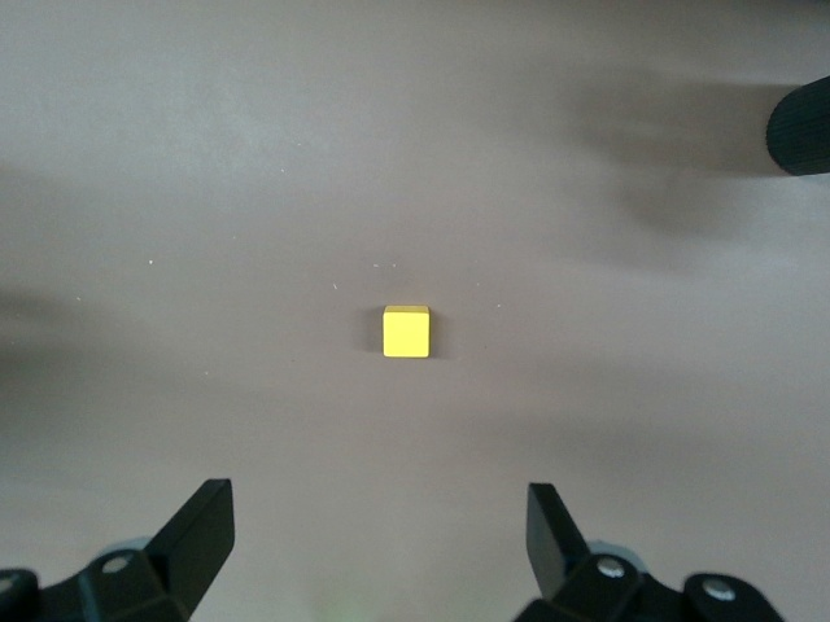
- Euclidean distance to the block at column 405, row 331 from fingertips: 38.6 centimetres
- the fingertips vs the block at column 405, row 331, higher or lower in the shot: lower
